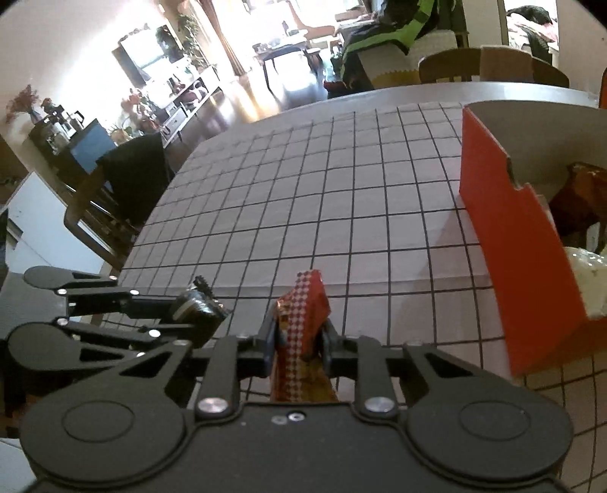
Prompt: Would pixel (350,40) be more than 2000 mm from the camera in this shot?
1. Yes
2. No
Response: 2

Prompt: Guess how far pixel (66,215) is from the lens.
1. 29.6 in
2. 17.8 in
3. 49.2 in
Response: 1

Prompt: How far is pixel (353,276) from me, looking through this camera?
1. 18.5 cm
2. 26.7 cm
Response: 2

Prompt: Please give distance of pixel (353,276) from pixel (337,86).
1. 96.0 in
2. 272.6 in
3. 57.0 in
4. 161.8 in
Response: 1

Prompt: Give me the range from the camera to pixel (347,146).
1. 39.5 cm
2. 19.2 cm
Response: 1

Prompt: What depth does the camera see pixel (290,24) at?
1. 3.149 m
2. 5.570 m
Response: 1

